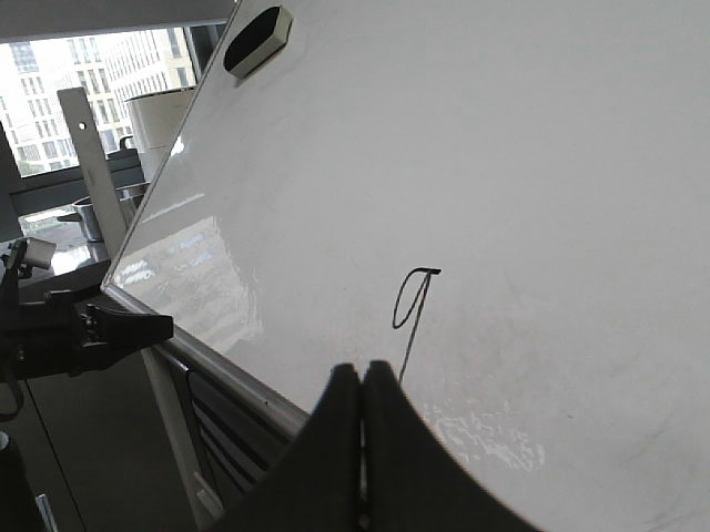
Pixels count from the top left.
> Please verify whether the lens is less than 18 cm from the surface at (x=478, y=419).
Nope.
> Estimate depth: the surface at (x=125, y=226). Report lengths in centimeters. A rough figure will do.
87 cm.
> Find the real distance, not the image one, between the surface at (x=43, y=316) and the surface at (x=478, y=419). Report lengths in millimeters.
353 mm.
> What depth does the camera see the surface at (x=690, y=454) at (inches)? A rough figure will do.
9 in.
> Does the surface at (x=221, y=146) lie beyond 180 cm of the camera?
Nope.
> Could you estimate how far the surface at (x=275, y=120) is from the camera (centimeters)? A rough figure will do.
64 cm.
